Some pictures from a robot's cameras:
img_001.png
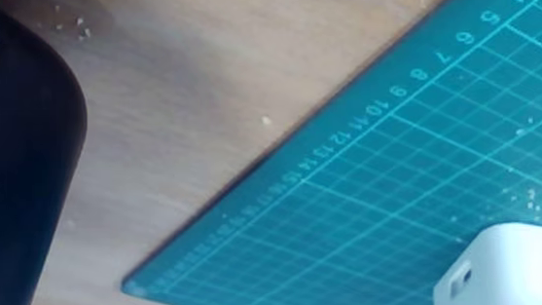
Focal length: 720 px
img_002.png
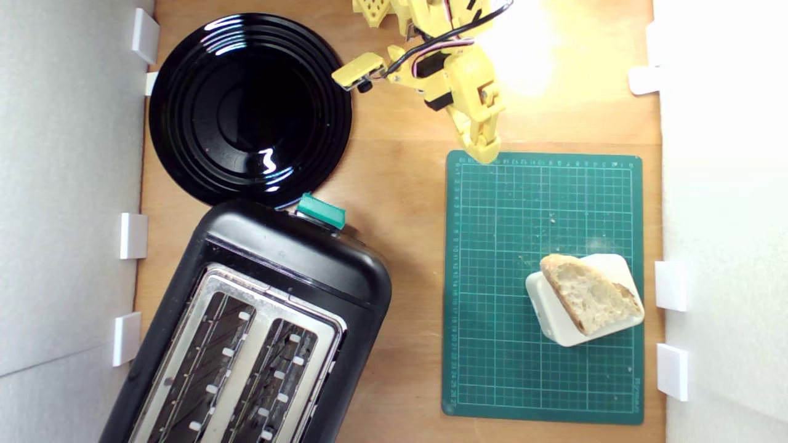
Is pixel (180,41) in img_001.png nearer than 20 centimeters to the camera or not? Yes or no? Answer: No.
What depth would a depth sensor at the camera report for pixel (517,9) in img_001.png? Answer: 25.8 centimeters.
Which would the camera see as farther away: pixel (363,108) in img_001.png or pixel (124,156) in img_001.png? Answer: Pixel (124,156) in img_001.png.
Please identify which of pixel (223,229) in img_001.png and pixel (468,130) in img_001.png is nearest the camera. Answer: Pixel (468,130) in img_001.png.
